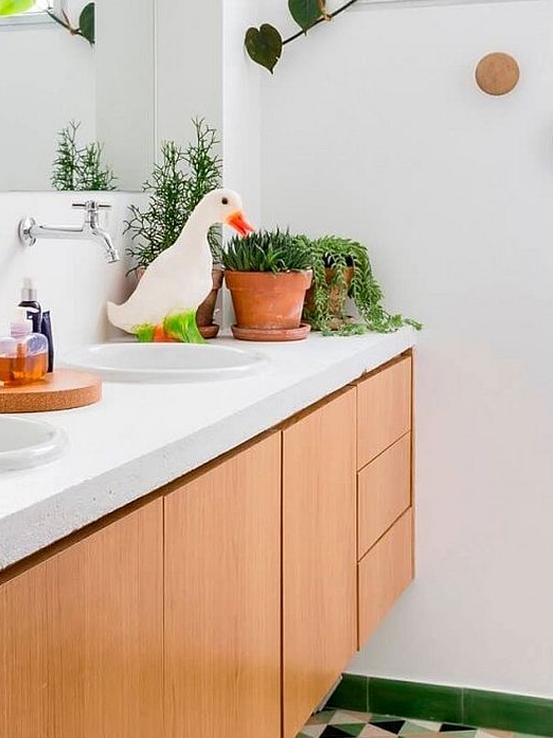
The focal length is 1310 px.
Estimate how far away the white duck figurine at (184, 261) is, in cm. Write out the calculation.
Edge pixels: (238, 195), (117, 331)
Physical size ≈ 37.6 cm
Size in the image = √((238 − 117)² + (331 − 195)²) = 182 px
Depth = focal length × physical size / size in the image = 1310 × 37.6 / 182 = 270.6 cm
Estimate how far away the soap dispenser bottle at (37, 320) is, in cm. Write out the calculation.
Edge pixels: (25, 278), (49, 374)
Physical size ≈ 16.3 cm
Size in the image = √((49 − 25)² + (374 − 278)²) = 99 px
Depth = focal length × physical size / size in the image = 1310 × 16.3 / 99 = 215.7 cm
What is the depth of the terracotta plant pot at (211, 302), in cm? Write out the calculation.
Edge pixels: (213, 265), (207, 339)
Physical size ≈ 17.1 cm
Size in the image = √((213 − 207)² + (339 − 265)²) = 74 px
Depth = focal length × physical size / size in the image = 1310 × 17.1 / 74 = 302.7 cm
